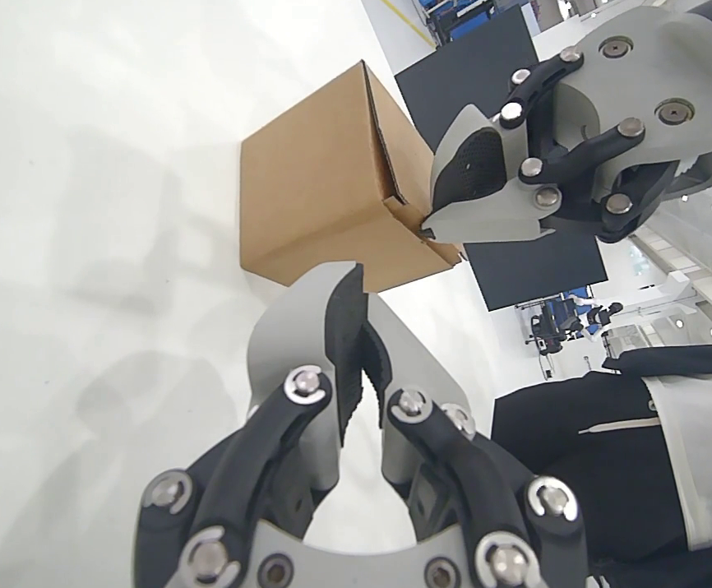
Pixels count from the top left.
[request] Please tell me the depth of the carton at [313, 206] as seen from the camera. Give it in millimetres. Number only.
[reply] 177
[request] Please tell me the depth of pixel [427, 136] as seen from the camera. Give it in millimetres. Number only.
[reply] 1070
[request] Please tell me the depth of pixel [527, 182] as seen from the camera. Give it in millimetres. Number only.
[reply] 151
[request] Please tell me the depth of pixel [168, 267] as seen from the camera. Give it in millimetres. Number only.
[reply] 160
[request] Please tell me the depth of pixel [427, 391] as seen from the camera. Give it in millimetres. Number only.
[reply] 91
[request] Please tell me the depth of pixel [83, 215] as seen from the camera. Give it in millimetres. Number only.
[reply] 136
